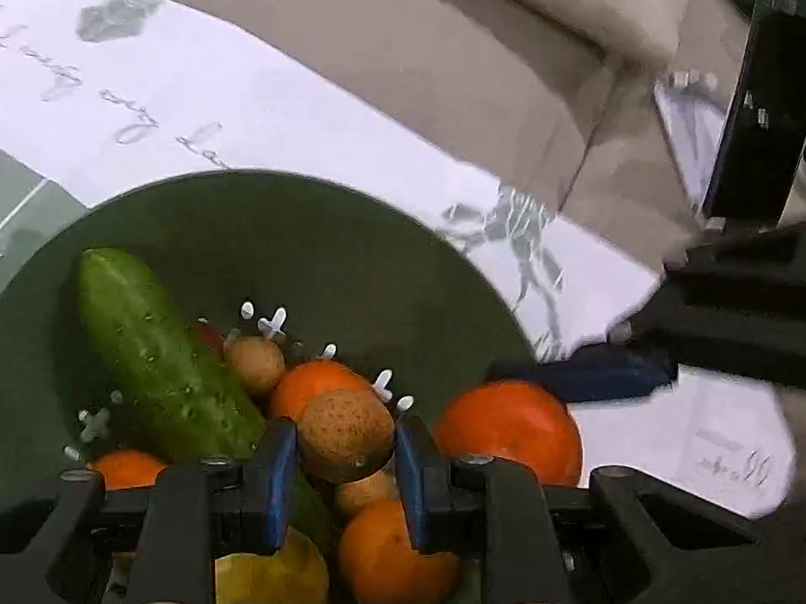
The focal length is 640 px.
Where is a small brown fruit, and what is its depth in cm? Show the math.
Pixel: (347, 426)
Endpoints: (345, 389), (345, 482)
Span in pixels = 482 - 389 = 93 px
True span ≈ 3.6 cm
Distance = focal length × true span / span in pixels = 640 × 3.6 / 93 = 24.8 cm
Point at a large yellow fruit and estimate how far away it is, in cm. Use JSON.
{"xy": [295, 577], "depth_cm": 16.8}
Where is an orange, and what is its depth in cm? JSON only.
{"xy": [519, 422], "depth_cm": 15.4}
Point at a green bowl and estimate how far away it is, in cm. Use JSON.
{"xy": [361, 278], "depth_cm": 25.7}
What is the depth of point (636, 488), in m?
0.090
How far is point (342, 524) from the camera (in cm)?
23.4
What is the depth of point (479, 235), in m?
0.339
